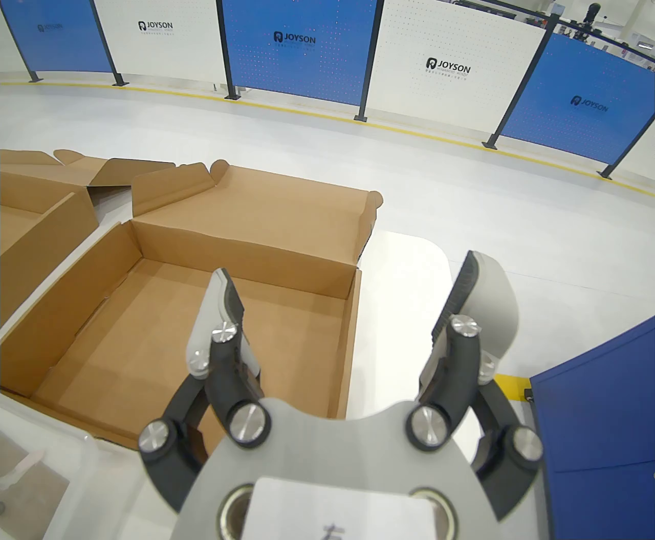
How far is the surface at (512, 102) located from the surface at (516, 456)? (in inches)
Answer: 132.7 in
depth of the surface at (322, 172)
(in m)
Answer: 1.952 m
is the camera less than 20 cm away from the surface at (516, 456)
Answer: Yep
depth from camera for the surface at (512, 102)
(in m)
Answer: 2.415 m
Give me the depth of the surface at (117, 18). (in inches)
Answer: 90.3 in
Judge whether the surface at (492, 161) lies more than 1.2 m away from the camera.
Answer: Yep
